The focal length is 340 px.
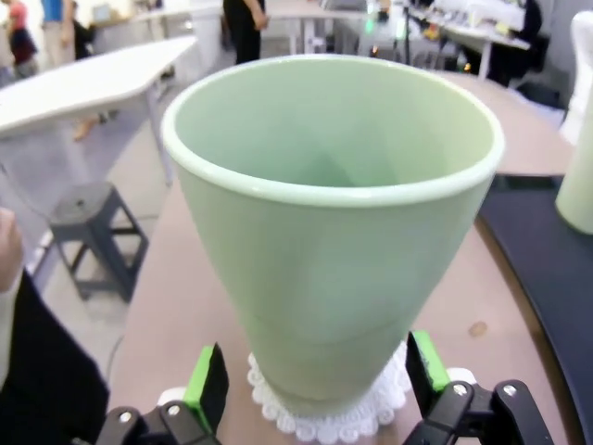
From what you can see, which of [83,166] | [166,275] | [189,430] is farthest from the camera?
[83,166]

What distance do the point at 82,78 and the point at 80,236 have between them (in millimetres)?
550

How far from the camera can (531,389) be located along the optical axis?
0.529 ft

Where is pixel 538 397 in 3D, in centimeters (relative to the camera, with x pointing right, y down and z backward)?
(15.7, 10.9, -15.6)

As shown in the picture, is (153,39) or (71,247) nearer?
(71,247)

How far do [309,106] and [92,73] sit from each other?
3.344 feet

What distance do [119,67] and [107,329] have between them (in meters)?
0.942

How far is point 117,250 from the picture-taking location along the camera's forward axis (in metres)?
1.159

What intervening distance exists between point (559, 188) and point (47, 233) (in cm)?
212.6

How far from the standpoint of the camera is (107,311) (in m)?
1.191

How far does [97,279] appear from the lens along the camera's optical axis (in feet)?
4.065

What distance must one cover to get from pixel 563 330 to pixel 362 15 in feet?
5.948

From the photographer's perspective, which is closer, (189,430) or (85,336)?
(189,430)

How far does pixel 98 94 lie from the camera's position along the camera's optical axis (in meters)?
0.640

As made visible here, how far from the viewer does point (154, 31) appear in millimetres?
2739

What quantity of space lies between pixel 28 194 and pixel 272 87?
267.5cm

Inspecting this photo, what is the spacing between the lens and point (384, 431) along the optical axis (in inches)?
6.19

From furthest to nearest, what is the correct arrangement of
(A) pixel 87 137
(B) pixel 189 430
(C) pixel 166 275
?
(A) pixel 87 137, (C) pixel 166 275, (B) pixel 189 430

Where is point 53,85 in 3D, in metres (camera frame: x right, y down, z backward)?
(-0.764, -0.448, -0.799)

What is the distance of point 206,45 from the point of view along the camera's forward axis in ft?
9.848

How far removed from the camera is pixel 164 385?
17.9 centimetres

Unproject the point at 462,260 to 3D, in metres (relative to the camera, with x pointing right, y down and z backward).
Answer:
(0.133, 0.026, -0.245)

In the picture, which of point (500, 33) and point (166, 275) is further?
point (500, 33)
